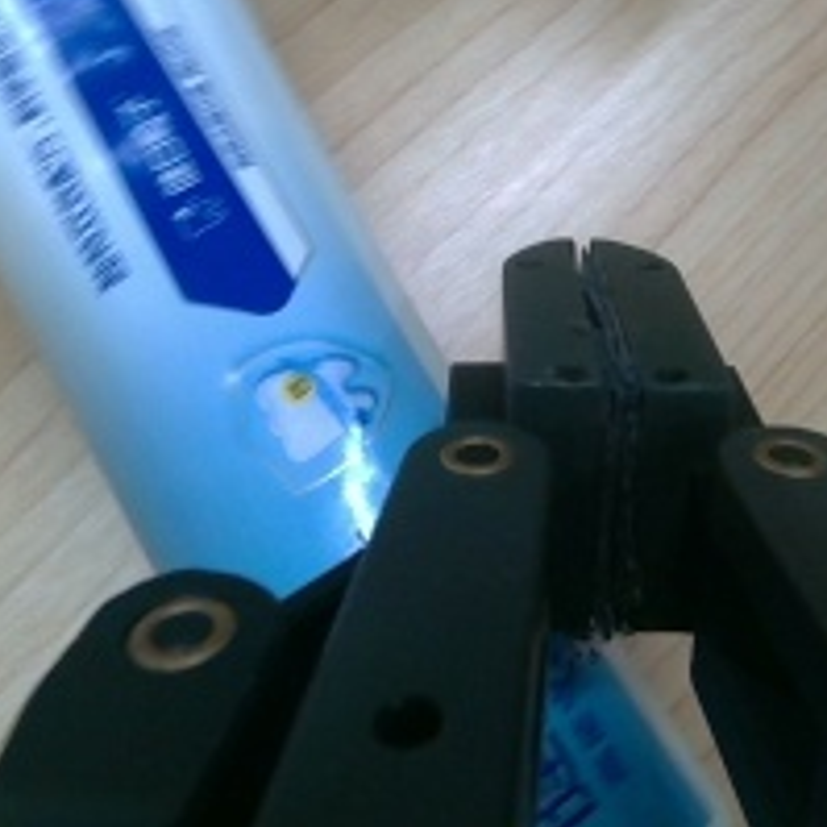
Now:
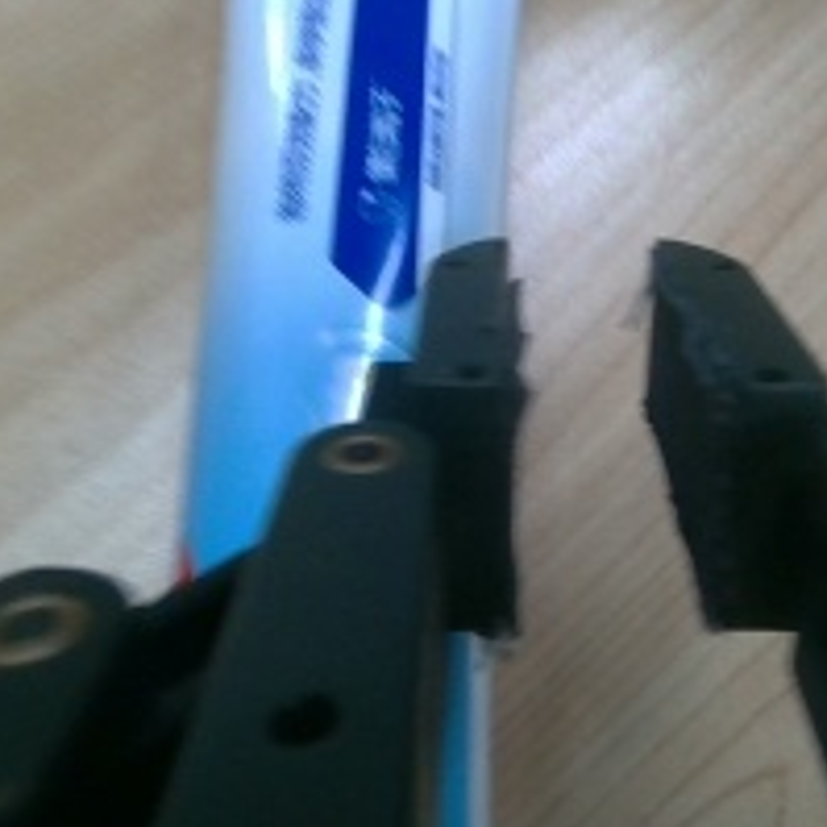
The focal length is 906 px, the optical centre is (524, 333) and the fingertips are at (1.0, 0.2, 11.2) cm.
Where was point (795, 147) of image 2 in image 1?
[659, 164]
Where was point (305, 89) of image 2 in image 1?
[41, 147]
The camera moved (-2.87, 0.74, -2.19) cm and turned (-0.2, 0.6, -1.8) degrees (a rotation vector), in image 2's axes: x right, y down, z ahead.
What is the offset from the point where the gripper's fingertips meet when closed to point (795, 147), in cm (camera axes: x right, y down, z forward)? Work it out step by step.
In image 1: (659, 164)
Lens distortion: small
Corrected for the turn = (659, 164) rotated by (0.2, -0.6, 1.8) degrees = (655, 165)
Shift in x = 655 - 795 = -140 px
Pixels from centre = 655 - 524 = 131 px
Depth = (focal length × move right - pixels from centre × move ahead) / shift = (906 × (-2.87) - 131 × (-2.19)) / (-140) = (-2600.22 - (-286.89)) / (-140) = -2313.33 / (-140) = 16.5 cm
Right of the camera = (x - centre x) × depth / focal length = (795 - 524) × 16.5 / 906 = 4.9 cm
Down from the camera = (y - centre y) × depth / focal length = (147 - 333) × 16.5 / 906 = -3.4 cm
Offset = (right, down, depth) - fingertips = (4.9, -3.4, 16.5) - (1.0, 0.2, 11.2) = (3.9, -3.6, 5.3) cm
If I closed now, would that point be between the fingertips? no
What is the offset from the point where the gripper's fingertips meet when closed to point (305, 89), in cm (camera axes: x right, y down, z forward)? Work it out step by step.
In image 1: (41, 147)
Lens distortion: small
Corrected for the turn = (41, 147) rotated by (0.2, -0.6, 1.8) degrees = (35, 127)
Shift in x = 35 - 305 = -270 px
Pixels from centre = 35 - 524 = -489 px
Depth = (focal length × move right - pixels from centre × move ahead) / shift = (906 × (-2.87) - (-489) × (-2.19)) / (-270) = (-2600.22 - 1070.91) / (-270) = -3671.13 / (-270) = 13.6 cm
Right of the camera = (x - centre x) × depth / focal length = (305 - 524) × 13.6 / 906 = -3.3 cm
Down from the camera = (y - centre y) × depth / focal length = (89 - 333) × 13.6 / 906 = -3.7 cm
Offset = (right, down, depth) - fingertips = (-3.3, -3.7, 13.6) - (1.0, 0.2, 11.2) = (-4.3, -3.9, 2.4) cm
If I closed now, would that point be between the fingertips? no
